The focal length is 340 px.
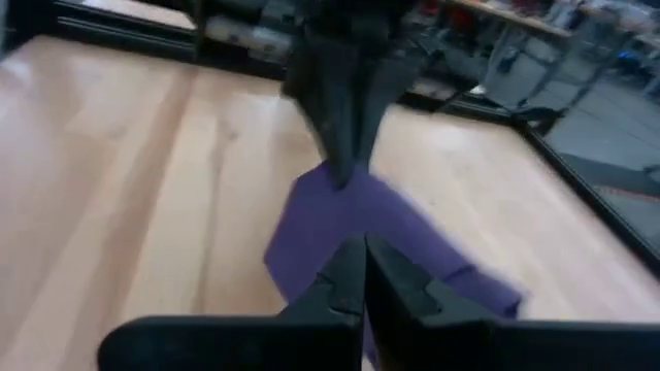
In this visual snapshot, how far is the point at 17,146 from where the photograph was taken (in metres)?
0.269

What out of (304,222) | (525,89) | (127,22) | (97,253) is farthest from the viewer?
(525,89)

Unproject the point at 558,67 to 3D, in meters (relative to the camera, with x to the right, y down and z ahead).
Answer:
(1.899, -0.997, 2.771)

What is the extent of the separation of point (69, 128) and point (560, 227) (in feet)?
1.754

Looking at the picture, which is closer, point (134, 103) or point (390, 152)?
point (134, 103)

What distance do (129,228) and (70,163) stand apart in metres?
0.087

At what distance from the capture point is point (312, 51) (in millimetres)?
191

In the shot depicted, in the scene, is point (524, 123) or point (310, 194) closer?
point (310, 194)

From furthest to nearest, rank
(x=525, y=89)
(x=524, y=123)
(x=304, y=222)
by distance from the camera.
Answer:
(x=525, y=89) > (x=524, y=123) > (x=304, y=222)

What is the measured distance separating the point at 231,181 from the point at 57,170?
0.438ft

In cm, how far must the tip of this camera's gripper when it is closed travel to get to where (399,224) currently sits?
4.7

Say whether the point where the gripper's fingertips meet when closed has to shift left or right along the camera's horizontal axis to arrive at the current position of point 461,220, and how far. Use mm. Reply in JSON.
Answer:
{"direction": "right", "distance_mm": 130}

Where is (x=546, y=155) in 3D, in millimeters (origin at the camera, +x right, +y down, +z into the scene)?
(347, -52, 537)

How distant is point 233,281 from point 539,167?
0.485 m

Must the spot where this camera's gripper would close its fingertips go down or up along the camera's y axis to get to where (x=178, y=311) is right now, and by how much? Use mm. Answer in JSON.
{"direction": "down", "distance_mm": 60}

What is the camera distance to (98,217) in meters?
0.242

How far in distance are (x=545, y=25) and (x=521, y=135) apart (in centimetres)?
276.1

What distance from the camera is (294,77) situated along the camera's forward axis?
0.700ft

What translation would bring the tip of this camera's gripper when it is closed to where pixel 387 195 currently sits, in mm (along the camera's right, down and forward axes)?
(17, -14, 55)

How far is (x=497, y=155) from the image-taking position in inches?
19.63

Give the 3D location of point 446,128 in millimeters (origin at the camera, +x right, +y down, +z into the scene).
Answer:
(178, -91, 517)

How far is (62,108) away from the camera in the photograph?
0.315 m

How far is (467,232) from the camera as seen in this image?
1.136ft

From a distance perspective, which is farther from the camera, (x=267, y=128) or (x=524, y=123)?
(x=524, y=123)

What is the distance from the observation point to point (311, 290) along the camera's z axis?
0.220 ft

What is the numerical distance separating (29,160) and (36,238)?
0.270 ft

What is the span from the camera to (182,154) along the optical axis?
315 mm
